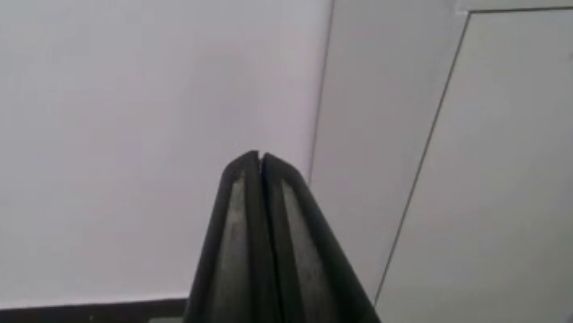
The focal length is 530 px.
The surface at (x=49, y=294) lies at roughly 102.1 cm from the camera.
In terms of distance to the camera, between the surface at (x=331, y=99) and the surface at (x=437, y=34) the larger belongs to the surface at (x=331, y=99).
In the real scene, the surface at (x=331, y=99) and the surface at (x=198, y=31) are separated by 20.3 cm, point to point.
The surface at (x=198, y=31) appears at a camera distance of 72.0 cm.
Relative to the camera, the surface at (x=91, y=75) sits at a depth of 73.0 cm.
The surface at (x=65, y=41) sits 69.2 cm from the camera.
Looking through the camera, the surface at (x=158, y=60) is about 73.7 cm away.
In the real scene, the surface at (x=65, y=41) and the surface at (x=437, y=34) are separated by 48.8 cm, point to point.
